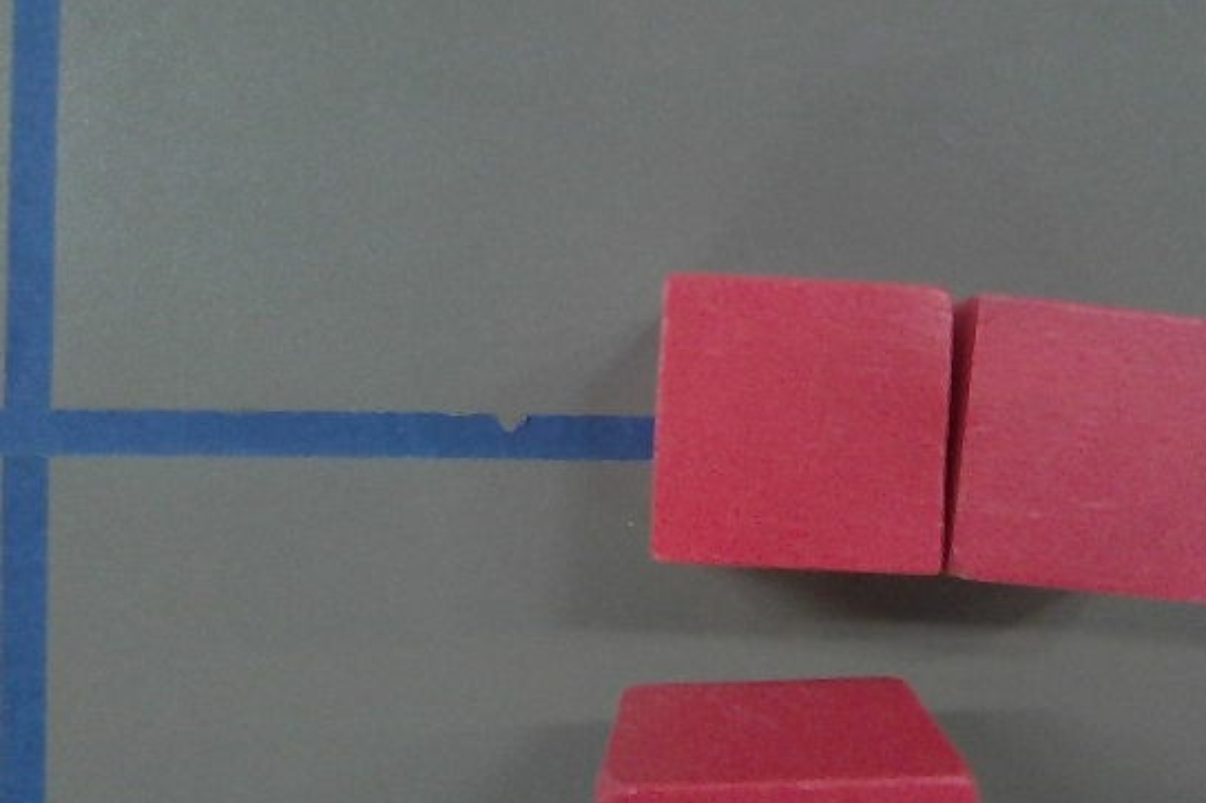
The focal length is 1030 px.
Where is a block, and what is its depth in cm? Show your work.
Position in the image: (1103, 421)
Edge pixels: (1083, 588), (1112, 311)
Size in pixels = √((1112 − 1083)² + (588 − 311)²) = 279 px
Real size ≈ 5.0 cm
Distance = focal length × real size / size in pixels = 1030 × 5.0 / 279 = 18.5 cm
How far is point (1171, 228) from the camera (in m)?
0.232
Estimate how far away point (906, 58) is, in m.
0.230
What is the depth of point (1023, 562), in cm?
18.2
